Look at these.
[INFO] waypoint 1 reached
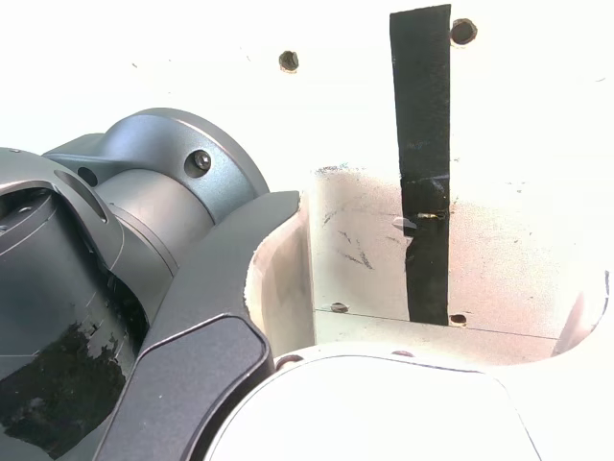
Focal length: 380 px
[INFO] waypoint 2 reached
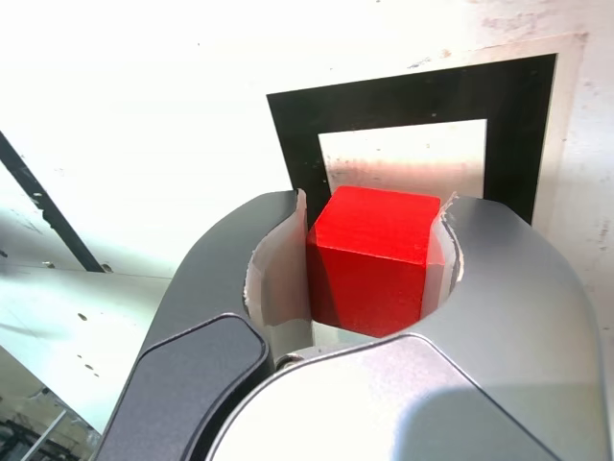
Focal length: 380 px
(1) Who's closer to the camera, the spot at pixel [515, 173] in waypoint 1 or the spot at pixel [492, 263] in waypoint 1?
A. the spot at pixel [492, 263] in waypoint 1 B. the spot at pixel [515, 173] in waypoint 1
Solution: B
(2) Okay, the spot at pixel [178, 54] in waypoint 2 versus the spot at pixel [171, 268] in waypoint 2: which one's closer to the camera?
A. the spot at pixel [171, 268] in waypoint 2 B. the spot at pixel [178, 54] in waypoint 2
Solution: B
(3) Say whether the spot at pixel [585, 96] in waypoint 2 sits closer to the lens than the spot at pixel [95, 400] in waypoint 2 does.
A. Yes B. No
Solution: A
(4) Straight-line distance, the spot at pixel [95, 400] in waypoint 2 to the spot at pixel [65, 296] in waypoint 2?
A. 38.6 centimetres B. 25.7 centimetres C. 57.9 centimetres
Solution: B
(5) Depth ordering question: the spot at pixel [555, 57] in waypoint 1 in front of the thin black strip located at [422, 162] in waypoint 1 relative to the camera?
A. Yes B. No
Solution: A
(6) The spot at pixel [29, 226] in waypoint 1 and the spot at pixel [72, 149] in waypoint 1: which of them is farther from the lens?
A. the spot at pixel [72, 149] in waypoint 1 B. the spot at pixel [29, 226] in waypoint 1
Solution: A
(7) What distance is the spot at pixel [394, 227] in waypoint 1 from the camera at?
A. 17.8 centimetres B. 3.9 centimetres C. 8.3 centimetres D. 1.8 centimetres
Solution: A
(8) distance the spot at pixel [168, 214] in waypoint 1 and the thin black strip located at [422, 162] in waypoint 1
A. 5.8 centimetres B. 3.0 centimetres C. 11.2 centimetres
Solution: C
